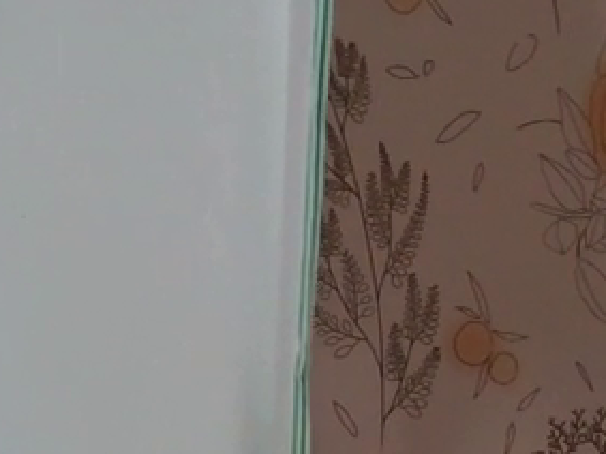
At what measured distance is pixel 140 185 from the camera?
0.13 m

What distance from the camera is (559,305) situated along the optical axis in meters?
0.22

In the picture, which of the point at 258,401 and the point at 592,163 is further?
the point at 592,163

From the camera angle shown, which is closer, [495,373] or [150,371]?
[150,371]

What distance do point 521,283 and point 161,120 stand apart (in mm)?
126

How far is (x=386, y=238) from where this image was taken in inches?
8.35

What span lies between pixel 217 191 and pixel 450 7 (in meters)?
0.12

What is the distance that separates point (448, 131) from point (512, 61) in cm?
2.4

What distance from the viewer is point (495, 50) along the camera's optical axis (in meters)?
0.21

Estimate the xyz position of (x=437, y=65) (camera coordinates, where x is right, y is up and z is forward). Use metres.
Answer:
(0.033, 0.040, 0.212)

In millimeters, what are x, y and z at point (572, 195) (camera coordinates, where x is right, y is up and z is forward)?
(70, 8, 222)

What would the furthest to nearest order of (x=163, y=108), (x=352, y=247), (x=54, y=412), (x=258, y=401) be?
(x=352, y=247), (x=54, y=412), (x=163, y=108), (x=258, y=401)

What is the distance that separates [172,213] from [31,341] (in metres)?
0.06

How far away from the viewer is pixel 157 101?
0.416ft

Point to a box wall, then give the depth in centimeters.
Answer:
(67,155), 15.0 centimeters

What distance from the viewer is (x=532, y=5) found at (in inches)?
8.50

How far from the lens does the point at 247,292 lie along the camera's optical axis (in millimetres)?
108

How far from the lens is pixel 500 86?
0.708ft
